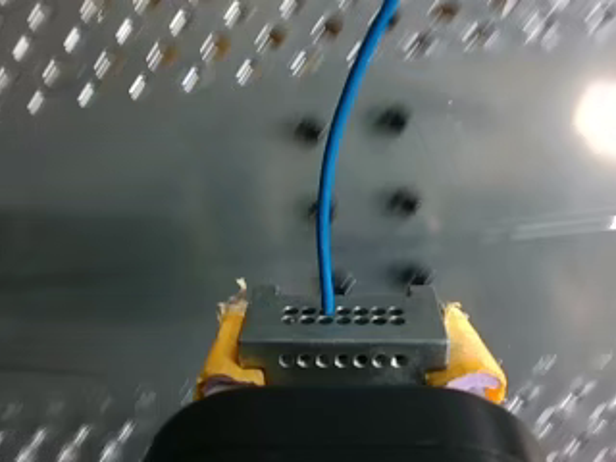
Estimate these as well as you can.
Distance of the connector at column 337, row 333 from camera < 26 cm? Format: JSON -> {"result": true}
Would you say the point at column 445, row 154 sits under 40 cm away from the camera? Format: JSON -> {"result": true}
Please tell me the depth of the point at column 2, row 93 as seen from the camera. (Unit: centimetres) A rough figure will do. Format: JSON -> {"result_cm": 22}
